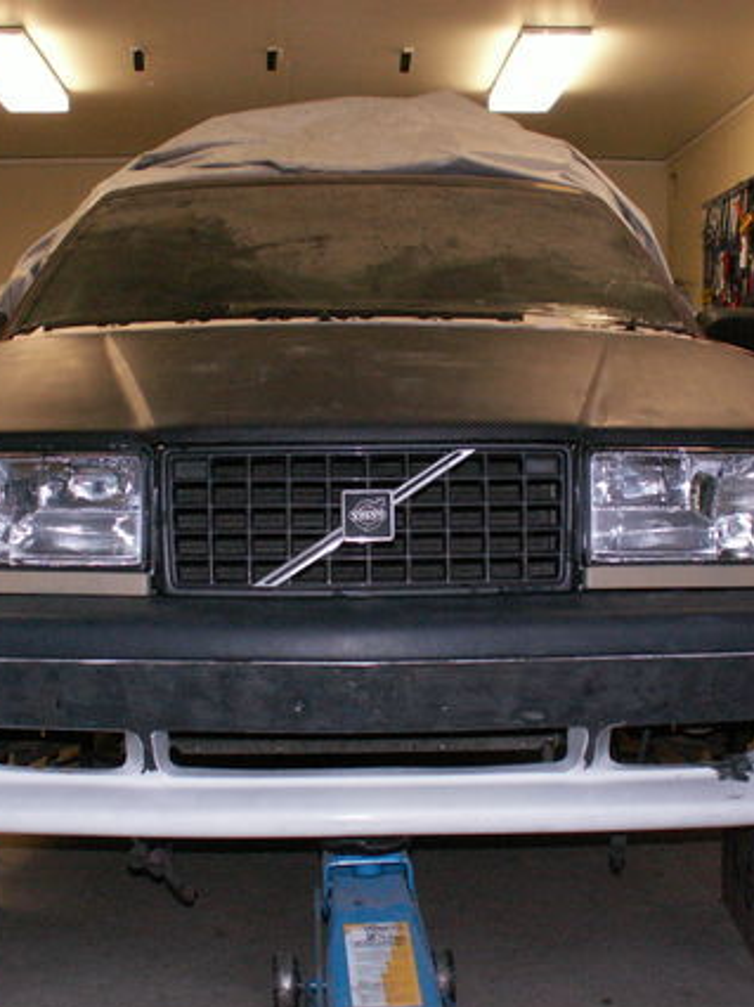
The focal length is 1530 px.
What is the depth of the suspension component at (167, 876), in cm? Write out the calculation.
Endpoints: (127, 853), (198, 895)
Actual size ≈ 13.5 cm
Apparent size = √((198 − 127)² + (895 − 853)²) = 82 px
Distance = focal length × actual size / apparent size = 1530 × 13.5 / 82 = 251.9 cm
